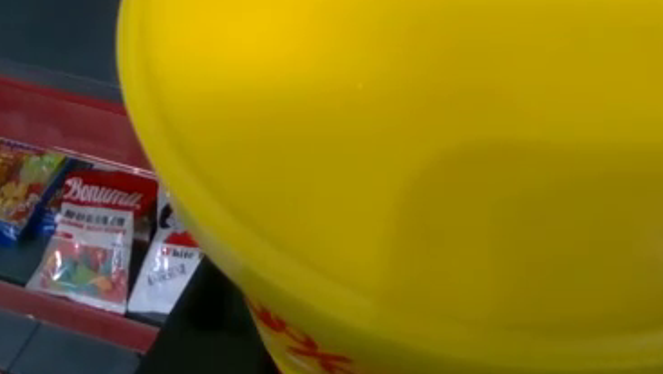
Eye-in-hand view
the surface at (24,277) distance to camera (mm) ... 728
the surface at (24,42) distance to camera (mm) ... 364
the surface at (8,29) distance to camera (mm) ... 371
the surface at (60,109) distance to camera (mm) ... 340
the surface at (11,31) distance to camera (mm) ... 370
the surface at (8,279) distance to camera (mm) ... 730
the surface at (80,60) observed depth (mm) ... 352
distance the surface at (24,42) to the surface at (24,277) (mm) ... 450
